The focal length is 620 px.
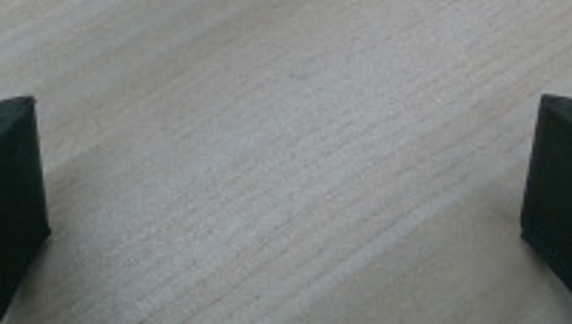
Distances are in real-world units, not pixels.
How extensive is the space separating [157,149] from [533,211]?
2.58 inches

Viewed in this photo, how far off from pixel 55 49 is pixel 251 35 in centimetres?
4.0

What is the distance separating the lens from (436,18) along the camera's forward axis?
0.130 metres

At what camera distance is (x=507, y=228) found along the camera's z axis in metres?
0.114

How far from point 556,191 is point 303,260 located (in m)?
0.042

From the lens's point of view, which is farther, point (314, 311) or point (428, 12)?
point (428, 12)

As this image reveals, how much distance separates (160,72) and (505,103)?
0.223ft

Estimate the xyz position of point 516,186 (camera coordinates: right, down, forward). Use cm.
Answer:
(4.2, 0.4, 11.7)

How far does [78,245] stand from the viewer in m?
0.106

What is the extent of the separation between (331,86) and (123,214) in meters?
0.047

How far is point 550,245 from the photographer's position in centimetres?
9.9

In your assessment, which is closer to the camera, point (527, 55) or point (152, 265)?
point (152, 265)

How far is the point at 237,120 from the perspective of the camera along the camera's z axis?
11.7cm

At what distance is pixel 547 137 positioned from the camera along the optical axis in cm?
8.9

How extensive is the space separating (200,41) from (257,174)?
0.031 meters

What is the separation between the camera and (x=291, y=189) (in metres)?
0.113

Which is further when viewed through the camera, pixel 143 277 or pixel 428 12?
pixel 428 12

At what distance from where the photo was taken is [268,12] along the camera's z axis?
0.418 ft

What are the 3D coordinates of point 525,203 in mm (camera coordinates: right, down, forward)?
(40, 7, 110)

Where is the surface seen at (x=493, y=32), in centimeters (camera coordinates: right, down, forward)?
(4.3, -2.7, 13.0)

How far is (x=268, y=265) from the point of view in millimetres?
108
